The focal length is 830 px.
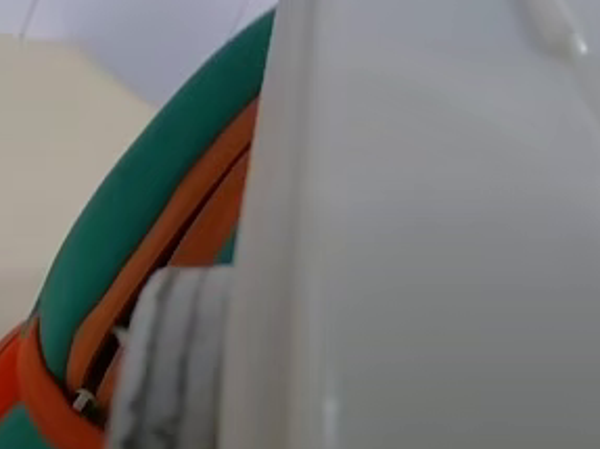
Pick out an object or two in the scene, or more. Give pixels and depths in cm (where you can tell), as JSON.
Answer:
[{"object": "white box", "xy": [515, 393], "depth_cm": 5.7}, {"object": "backpack", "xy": [147, 216]}]

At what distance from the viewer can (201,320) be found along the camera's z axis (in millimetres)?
66

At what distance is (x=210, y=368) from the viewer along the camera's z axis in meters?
0.064

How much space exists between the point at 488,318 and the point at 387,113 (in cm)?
2.2

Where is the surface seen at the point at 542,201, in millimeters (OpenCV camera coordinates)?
(19, -2, 65)

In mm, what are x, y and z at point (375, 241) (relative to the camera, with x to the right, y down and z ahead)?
(6, 1, 64)

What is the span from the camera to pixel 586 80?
74 mm

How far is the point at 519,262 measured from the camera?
0.062 meters

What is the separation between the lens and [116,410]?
0.065 metres

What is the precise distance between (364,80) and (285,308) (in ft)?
0.082

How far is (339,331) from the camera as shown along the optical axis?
0.196 ft

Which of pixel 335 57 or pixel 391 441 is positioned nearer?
pixel 391 441

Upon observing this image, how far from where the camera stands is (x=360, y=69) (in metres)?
0.077

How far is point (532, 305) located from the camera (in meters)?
0.060
